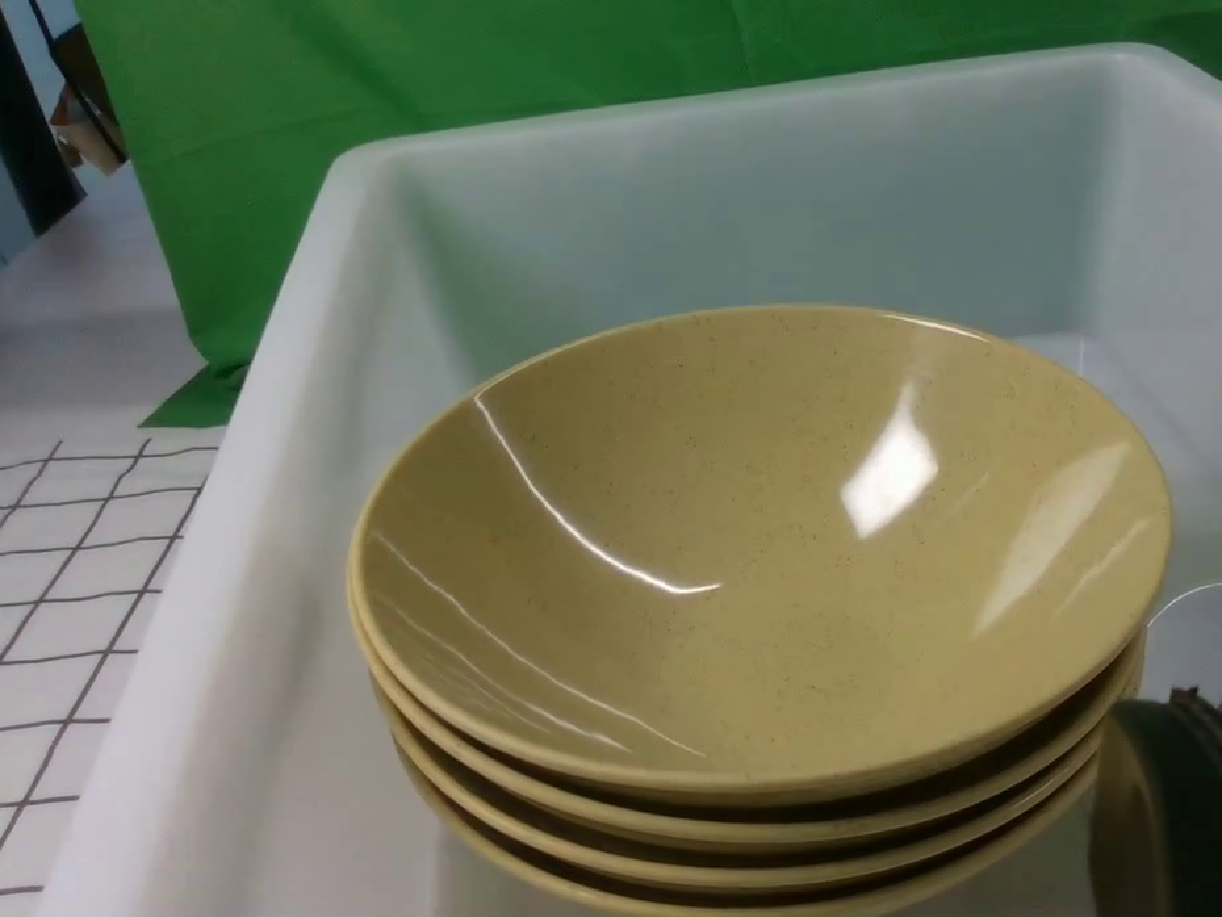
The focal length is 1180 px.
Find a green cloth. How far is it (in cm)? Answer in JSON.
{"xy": [260, 83], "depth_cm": 59.9}
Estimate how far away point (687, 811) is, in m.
0.255
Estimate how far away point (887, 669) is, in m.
0.374
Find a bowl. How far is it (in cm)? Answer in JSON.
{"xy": [764, 547], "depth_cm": 41.8}
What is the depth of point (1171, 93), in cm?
54.8
